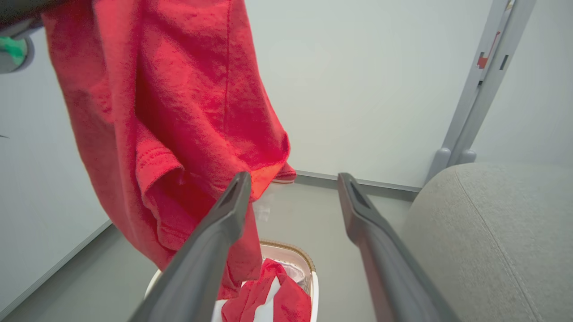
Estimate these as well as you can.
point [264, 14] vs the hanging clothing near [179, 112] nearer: The hanging clothing near [179, 112]
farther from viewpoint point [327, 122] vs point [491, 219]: Point [327, 122]
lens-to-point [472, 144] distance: 623 mm
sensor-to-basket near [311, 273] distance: 423 mm
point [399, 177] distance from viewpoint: 734 mm
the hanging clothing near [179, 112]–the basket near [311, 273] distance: 397 mm
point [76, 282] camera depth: 564 mm
